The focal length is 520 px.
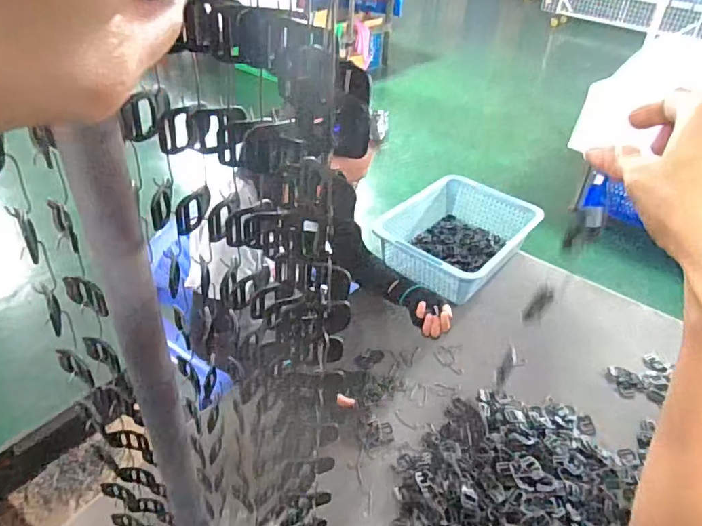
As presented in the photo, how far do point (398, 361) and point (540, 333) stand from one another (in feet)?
1.229

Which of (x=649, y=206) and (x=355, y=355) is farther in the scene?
(x=355, y=355)

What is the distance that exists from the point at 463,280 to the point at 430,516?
522 millimetres

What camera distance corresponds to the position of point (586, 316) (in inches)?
44.86

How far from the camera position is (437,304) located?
105.9 centimetres

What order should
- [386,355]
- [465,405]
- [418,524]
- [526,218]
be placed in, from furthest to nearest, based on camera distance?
[526,218] > [386,355] > [465,405] > [418,524]

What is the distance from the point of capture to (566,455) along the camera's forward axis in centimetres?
87.8

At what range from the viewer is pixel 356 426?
0.925 m

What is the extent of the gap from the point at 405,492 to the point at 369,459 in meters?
0.084

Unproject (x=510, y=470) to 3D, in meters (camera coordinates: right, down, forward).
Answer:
(0.268, 0.349, 0.853)

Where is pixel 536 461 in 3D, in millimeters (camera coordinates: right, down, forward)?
(318, 339, 867)

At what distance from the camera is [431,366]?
106.3 cm

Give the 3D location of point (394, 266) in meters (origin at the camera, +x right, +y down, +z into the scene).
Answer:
(0.110, 0.010, 1.287)

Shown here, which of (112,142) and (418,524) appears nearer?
(112,142)

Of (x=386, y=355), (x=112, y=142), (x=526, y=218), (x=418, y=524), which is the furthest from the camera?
(x=526, y=218)

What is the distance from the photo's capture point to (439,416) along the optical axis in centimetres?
95.4

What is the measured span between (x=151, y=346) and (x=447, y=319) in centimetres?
81.1

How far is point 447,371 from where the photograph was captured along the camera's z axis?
104.9 centimetres

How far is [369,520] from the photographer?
0.800 meters

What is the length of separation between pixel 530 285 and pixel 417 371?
40.1 centimetres

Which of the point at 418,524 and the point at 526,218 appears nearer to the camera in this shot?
the point at 418,524

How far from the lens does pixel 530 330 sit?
1207 mm

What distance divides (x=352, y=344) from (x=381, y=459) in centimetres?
27.2
